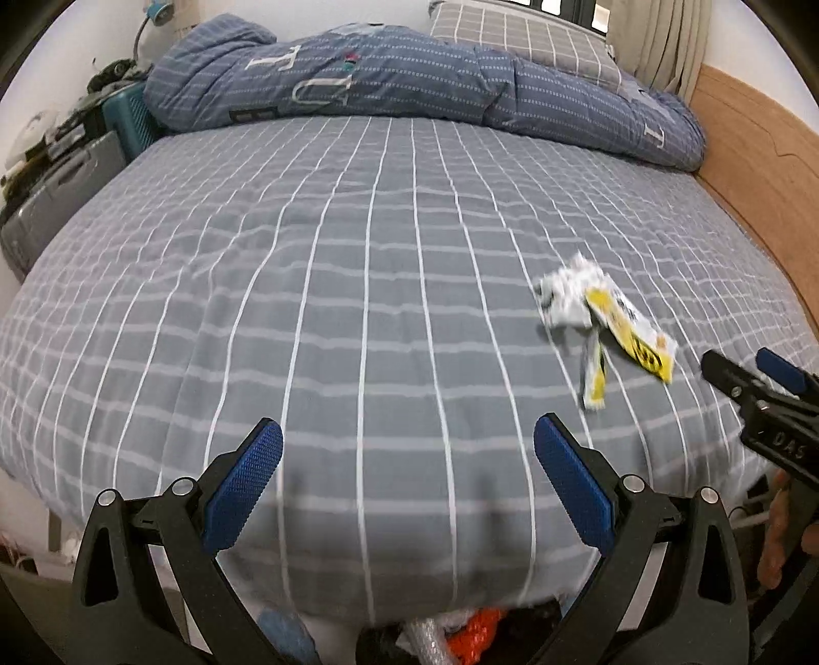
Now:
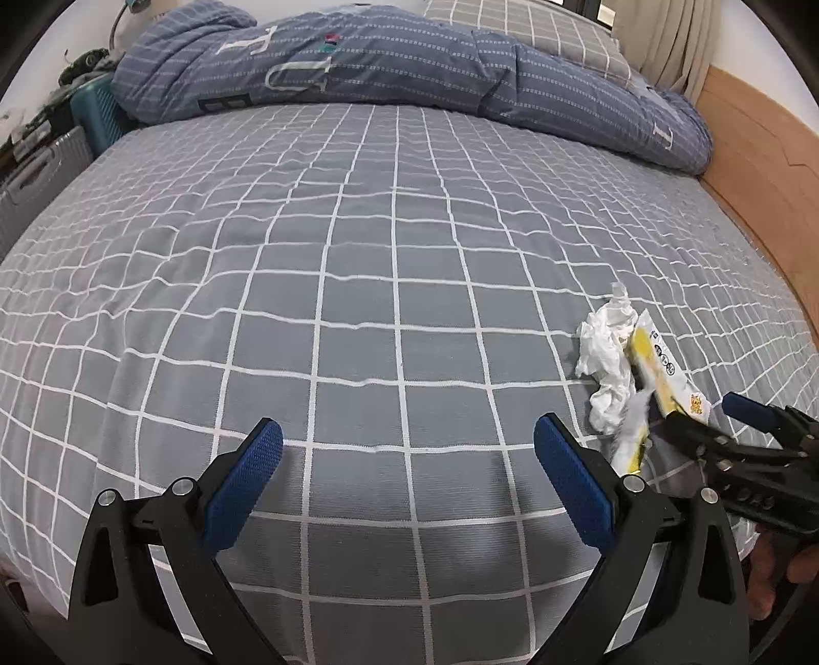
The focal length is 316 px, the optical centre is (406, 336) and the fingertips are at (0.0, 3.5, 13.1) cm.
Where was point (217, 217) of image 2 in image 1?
[277, 207]
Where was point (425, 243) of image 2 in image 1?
[438, 223]
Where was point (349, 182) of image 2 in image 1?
[378, 184]
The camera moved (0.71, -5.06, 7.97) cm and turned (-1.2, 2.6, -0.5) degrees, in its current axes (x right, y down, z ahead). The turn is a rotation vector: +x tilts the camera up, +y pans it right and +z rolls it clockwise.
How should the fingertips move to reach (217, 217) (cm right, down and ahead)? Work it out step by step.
Match in image 1: (277, 207)
Lens distortion: too large to triangulate
Depth by eye: about 23.5 cm
Right of the camera: about -17.2 cm
Down from the camera: about -10.8 cm
Offset = (right, down, depth) - fingertips = (-17.2, -10.8, 23.5) - (0.0, 3.5, 13.1) = (-17.2, -14.3, 10.4) cm
Between the fingers? no
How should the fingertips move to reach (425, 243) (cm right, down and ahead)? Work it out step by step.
Match in image 1: (438, 223)
Lens distortion: too large to triangulate
Depth by eye: about 23.3 cm
Right of the camera: about 1.5 cm
Down from the camera: about -7.1 cm
Offset = (right, down, depth) - fingertips = (1.5, -7.1, 23.3) - (0.0, 3.5, 13.1) = (1.5, -10.6, 10.2) cm
Between the fingers? no
